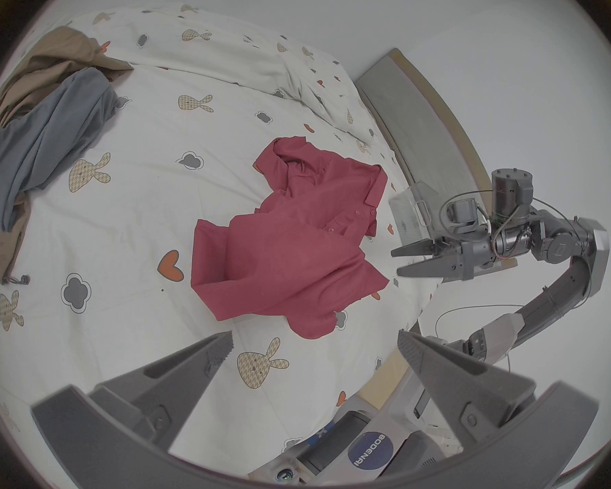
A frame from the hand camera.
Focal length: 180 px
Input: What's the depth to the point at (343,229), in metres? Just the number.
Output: 0.330
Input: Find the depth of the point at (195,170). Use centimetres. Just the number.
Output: 25.9
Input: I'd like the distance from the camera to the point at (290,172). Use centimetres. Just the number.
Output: 31.1
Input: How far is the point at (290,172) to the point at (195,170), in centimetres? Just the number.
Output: 16.7
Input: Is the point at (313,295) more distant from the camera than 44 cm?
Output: nope
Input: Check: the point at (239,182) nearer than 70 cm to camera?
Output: yep
